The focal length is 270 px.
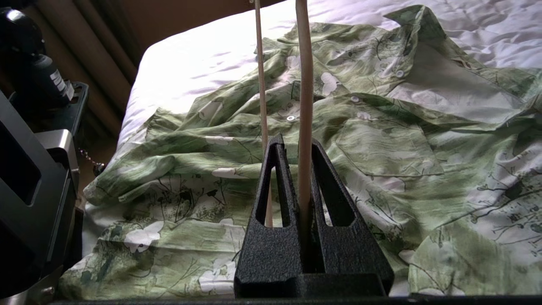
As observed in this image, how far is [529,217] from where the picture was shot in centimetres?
25.0

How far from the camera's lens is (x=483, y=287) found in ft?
0.741

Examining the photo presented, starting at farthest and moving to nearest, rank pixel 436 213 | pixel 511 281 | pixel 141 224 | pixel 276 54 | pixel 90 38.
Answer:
pixel 90 38 > pixel 276 54 > pixel 141 224 > pixel 436 213 > pixel 511 281

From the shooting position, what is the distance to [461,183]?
11.78 inches

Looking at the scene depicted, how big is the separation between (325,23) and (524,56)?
1.270 ft

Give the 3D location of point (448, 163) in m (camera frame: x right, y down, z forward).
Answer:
(0.210, 0.012, 0.320)

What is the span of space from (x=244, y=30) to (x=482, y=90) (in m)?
0.518

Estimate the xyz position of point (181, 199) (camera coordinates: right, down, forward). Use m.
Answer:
(-0.121, 0.062, 0.363)

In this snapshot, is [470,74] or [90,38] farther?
[90,38]

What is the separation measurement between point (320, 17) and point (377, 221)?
1.865 feet

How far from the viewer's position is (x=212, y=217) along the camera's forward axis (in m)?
0.331

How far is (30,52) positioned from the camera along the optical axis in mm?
517

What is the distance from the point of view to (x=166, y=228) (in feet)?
1.088

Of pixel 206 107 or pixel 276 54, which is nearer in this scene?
pixel 206 107

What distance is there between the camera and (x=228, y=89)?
1.485 ft

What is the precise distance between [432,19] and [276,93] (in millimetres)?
292

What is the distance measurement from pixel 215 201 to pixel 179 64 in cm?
43.7

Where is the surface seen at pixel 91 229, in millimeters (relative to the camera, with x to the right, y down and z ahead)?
(-253, 106, 376)

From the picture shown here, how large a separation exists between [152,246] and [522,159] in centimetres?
40.1

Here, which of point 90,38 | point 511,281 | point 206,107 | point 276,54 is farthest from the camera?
point 90,38

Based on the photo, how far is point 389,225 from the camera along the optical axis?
26.2 cm

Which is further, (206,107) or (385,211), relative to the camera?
(206,107)

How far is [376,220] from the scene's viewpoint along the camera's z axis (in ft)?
0.884
